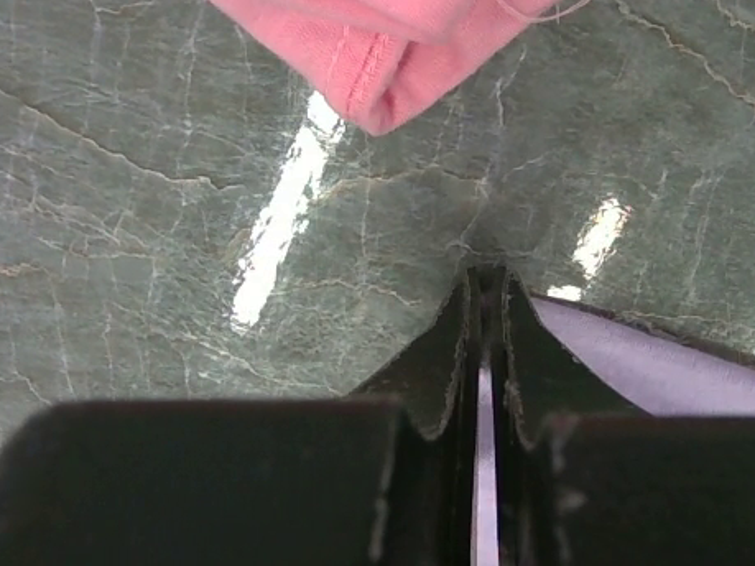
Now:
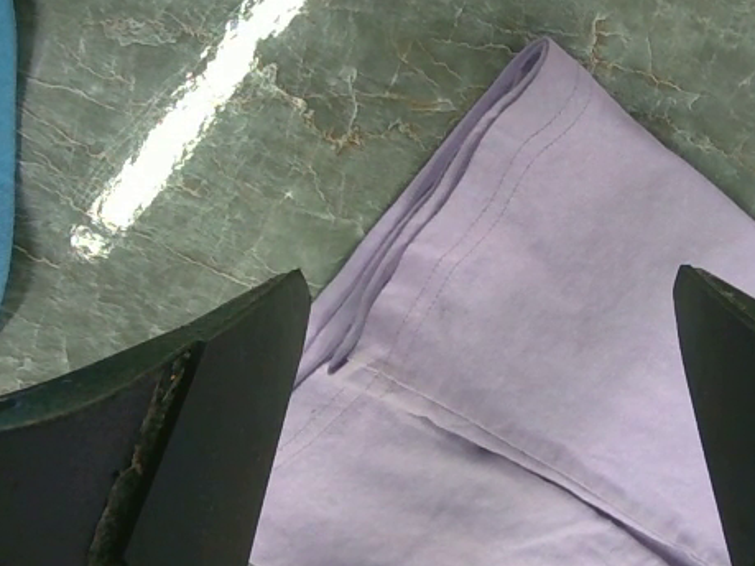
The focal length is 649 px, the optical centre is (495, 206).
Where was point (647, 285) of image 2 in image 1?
out of view
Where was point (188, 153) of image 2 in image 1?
out of view
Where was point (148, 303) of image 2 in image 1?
out of view
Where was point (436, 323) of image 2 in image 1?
out of view
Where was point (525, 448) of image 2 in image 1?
out of view
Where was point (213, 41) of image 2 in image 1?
out of view
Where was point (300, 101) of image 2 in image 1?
out of view
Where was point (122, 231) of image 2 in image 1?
out of view
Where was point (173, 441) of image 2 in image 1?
on the gripper
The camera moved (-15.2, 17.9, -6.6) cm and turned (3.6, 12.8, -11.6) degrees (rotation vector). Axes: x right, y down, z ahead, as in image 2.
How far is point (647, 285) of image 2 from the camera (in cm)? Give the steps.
Match in image 1: out of view, so can't triangulate
Estimated depth ≈ 25.8 cm
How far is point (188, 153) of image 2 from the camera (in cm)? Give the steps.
Match in image 1: out of view, so can't triangulate
Estimated depth ≈ 21.1 cm
